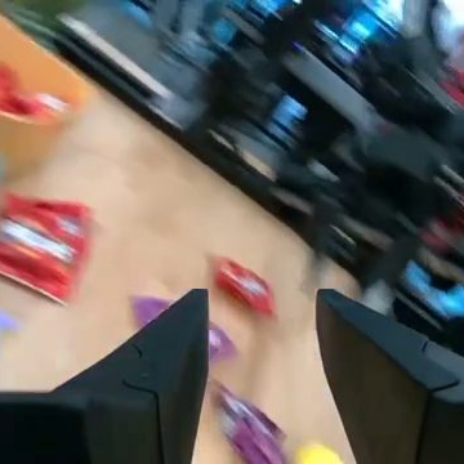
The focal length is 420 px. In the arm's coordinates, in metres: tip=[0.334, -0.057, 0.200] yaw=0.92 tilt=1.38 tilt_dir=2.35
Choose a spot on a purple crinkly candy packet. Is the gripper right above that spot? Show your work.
Purple crinkly candy packet: at (255, 437)
Going straight down, the gripper lands: below the image
Error right in the image ≈ 0.156 m
Error up in the image ≈ 0.110 m
Image right, in the arm's axes = (cos(yaw), sin(yaw)) = (cos(0.92), sin(0.92)) = (0.606, 0.796)
Image up, in the arm's axes = (-sin(yaw), cos(yaw)) = (-0.796, 0.606)
Move = error right × image right + error up × image up = 0.156 × (0.606, 0.796) + 0.110 × (-0.796, 0.606) = (0.007, 0.191) m
Goal = tip + move = (0.334, -0.057) + (0.007, 0.191) = (0.341, 0.134) m
Length of the move = √(0.007² + 0.191²) = 0.191 m
Lined up (within 0.02 m)? 0.191 ≥ 0.02, so no
